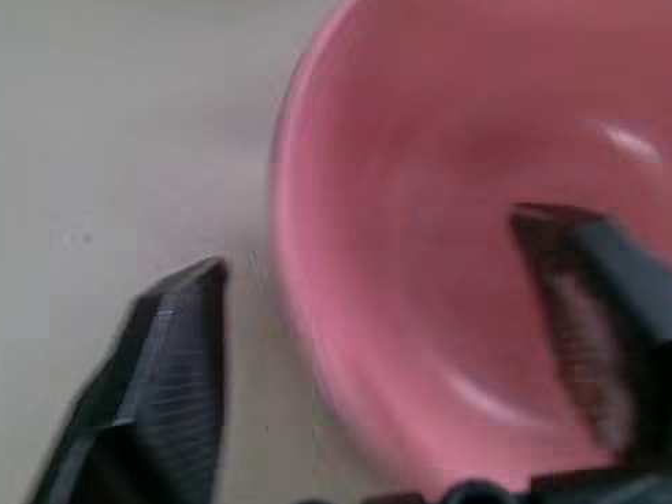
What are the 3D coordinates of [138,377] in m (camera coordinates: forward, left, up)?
(0.068, 0.025, -0.016)

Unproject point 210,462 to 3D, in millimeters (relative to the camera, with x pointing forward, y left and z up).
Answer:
(84, 20, -33)

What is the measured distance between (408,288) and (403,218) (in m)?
0.015

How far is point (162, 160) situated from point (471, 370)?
0.089m

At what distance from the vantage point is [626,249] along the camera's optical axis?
0.249 feet

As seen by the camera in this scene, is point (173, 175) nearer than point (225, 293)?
No

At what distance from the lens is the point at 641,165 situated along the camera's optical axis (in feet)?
0.423

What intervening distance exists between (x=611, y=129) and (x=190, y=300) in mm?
102

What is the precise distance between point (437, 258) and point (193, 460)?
67mm

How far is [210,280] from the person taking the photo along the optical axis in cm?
9.3

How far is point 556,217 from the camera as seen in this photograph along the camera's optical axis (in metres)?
0.089

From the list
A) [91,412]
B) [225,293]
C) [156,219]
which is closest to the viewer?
[91,412]

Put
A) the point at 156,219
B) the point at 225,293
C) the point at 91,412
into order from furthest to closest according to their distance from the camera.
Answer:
the point at 156,219 → the point at 225,293 → the point at 91,412

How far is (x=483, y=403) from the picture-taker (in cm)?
11.5

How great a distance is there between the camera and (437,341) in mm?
119

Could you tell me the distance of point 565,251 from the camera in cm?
8.2

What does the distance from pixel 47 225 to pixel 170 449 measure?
0.283 ft

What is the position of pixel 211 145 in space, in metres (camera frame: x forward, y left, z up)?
(0.135, 0.032, 0.027)

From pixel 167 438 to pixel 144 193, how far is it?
7.9cm

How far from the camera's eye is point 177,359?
7.6 centimetres

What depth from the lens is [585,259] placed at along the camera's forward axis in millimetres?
76

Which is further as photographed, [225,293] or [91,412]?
[225,293]
